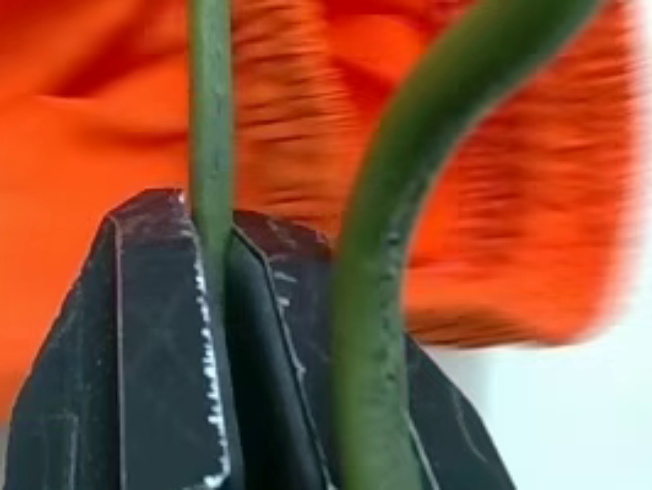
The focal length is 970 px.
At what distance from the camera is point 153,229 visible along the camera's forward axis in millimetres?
78

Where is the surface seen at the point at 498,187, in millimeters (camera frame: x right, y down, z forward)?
(22, -8, 133)

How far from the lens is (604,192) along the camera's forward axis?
5.12 inches

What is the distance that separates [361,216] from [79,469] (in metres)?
0.023

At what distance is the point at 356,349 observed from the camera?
6.2 centimetres

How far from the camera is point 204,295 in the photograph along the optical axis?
7.0cm

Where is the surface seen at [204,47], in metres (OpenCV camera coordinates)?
(-0.011, -0.018, 0.089)

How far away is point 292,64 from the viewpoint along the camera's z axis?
0.343 ft

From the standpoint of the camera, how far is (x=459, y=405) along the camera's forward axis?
0.067 m

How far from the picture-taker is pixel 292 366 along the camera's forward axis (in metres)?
0.066

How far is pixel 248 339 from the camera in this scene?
0.235ft

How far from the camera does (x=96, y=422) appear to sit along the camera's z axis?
0.062 m

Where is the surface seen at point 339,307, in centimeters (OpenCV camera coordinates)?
(0.1, 0.4, 6.3)
